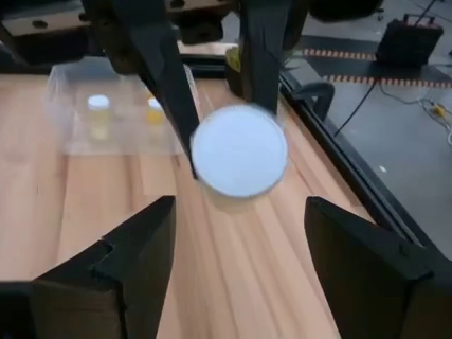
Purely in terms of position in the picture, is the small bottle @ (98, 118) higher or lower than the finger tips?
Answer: higher
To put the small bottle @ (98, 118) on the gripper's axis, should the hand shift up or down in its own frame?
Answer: down
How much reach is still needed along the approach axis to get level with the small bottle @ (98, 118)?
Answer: 13.1 inches
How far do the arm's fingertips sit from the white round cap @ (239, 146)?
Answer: 0.9 inches
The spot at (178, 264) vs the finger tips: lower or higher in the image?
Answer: lower
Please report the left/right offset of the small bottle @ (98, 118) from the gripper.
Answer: 6.3 inches left
